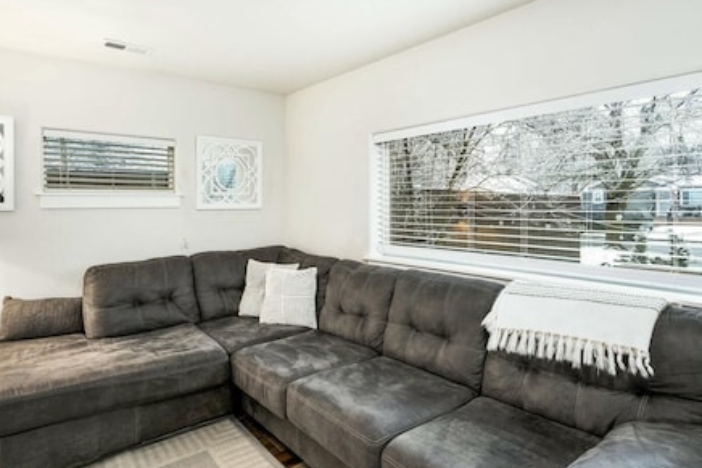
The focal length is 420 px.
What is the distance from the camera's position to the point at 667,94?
6.48 feet

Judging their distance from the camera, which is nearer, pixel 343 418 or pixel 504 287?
pixel 343 418

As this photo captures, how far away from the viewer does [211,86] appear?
3.50m

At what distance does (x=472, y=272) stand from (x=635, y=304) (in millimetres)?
920

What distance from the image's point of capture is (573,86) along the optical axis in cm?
219

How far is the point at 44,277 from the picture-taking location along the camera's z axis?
8.92ft

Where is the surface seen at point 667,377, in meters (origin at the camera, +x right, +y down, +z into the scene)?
(1.16, 0.53, 1.73)

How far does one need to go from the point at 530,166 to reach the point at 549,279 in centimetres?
62

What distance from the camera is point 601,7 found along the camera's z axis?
6.80 ft

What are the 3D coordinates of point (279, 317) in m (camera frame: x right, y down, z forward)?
(-0.54, 0.60, 3.01)

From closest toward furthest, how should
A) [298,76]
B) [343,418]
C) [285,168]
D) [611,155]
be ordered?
[343,418] < [611,155] < [298,76] < [285,168]

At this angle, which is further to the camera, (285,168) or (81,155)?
(285,168)

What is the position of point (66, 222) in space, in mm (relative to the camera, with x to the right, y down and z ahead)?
(-2050, -83, 2800)

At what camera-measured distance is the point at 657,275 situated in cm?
206

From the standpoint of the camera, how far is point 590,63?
213 centimetres

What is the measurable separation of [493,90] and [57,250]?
10.0 ft

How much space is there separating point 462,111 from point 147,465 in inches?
106

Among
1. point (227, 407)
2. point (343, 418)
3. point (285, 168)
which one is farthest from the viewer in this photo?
point (285, 168)

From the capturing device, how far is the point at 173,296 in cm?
299

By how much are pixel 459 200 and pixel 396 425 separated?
1.53 metres

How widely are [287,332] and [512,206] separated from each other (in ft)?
5.37

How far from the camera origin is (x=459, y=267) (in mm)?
2754

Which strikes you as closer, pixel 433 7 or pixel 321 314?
pixel 433 7
